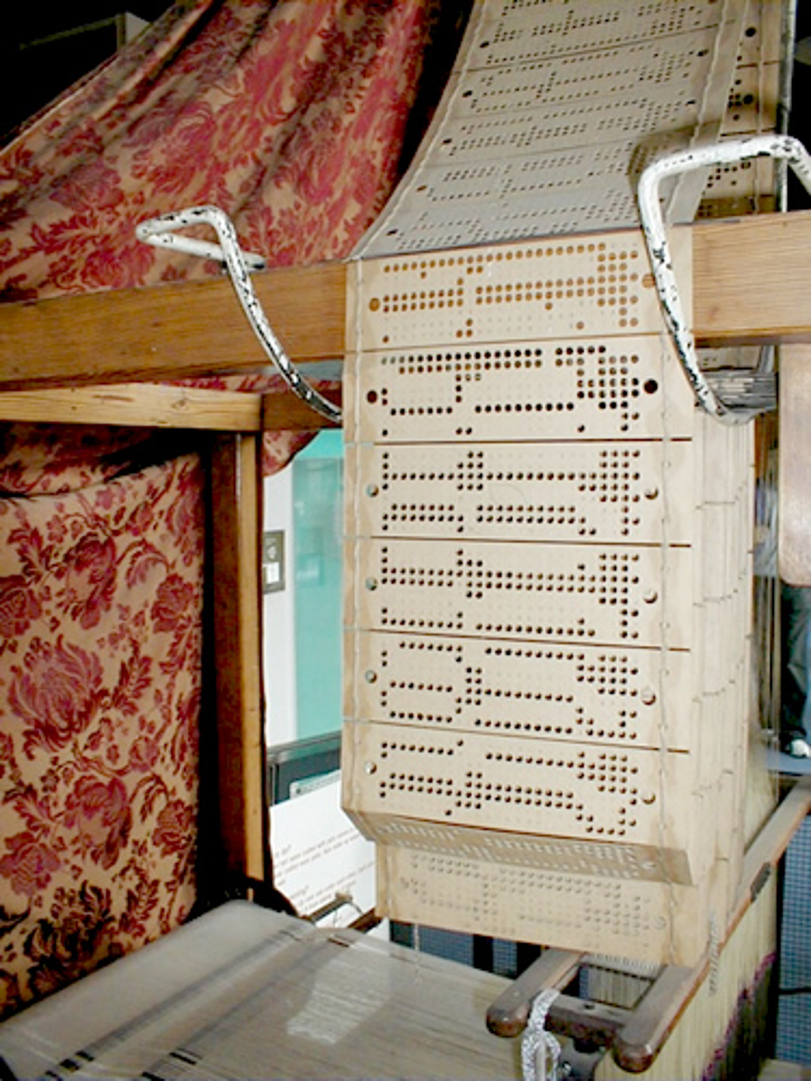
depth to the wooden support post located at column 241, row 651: 226 cm.
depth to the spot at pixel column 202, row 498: 225 cm.
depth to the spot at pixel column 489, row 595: 137 cm.
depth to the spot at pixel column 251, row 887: 232 cm.
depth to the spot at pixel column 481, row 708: 138 cm.
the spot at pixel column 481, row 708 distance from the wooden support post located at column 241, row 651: 93 cm.
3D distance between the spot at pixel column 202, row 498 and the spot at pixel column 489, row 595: 95 cm.
